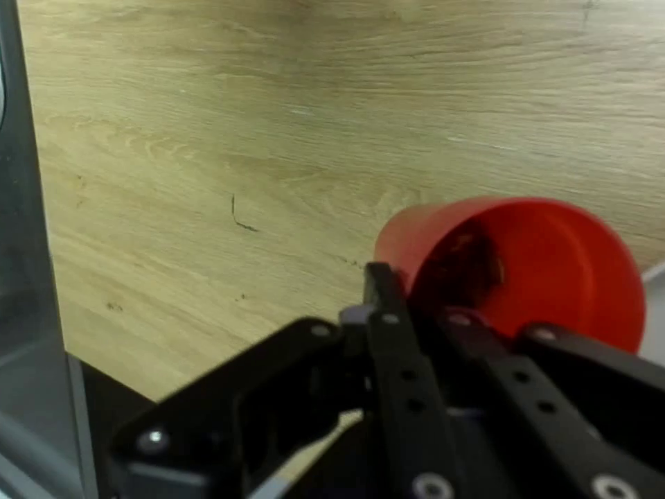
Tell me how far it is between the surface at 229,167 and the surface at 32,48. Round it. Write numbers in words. Eleven inches.
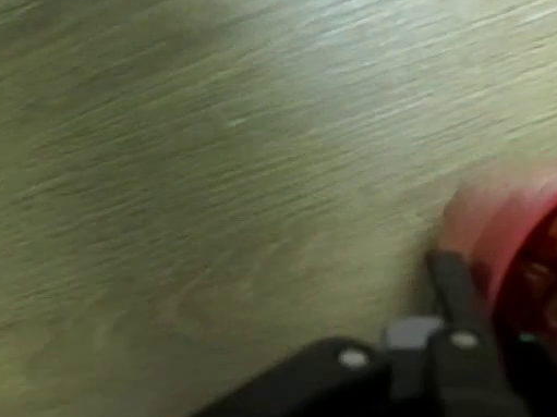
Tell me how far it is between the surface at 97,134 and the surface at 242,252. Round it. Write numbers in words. Three inches.
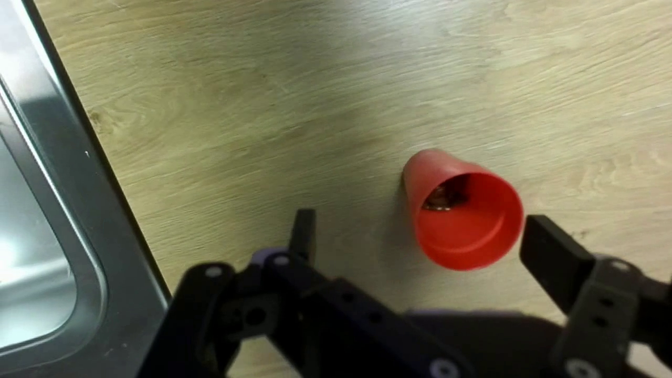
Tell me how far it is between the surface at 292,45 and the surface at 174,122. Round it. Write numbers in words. Five inches.
